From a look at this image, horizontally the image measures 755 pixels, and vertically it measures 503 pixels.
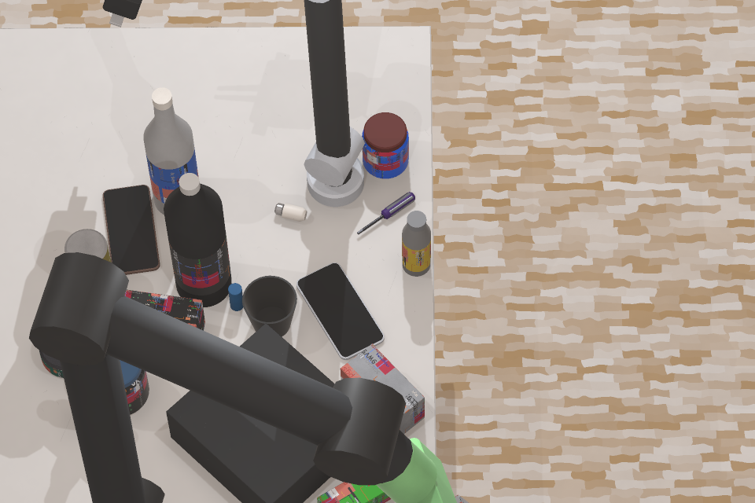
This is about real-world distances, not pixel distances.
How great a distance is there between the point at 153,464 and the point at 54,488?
153 mm

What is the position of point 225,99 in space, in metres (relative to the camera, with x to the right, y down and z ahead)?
(-0.249, -0.249, 4.199)

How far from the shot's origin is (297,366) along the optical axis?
3.855 metres

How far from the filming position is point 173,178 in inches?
156.84

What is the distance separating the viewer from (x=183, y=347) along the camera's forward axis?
314.8cm

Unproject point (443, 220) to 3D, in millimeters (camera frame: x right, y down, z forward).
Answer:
(125, -59, 4891)

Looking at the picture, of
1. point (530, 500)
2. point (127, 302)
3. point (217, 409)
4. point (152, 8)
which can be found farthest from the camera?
point (152, 8)

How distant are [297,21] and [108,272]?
81.19 inches

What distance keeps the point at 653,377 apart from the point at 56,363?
4.205 feet

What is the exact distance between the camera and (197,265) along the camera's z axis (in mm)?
3891

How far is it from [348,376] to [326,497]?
19.0cm

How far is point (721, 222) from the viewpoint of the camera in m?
4.883

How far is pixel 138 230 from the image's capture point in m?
4.070

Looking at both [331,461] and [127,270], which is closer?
[331,461]

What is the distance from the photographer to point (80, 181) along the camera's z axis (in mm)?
4124

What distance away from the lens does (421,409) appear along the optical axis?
12.711 ft

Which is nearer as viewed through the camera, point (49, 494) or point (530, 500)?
point (49, 494)

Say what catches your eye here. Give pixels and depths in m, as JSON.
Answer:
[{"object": "cylinder", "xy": [235, 296], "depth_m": 3.964}]
